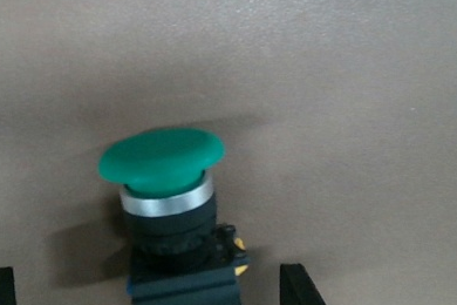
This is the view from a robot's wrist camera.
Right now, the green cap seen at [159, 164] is 54mm from the gripper tips.
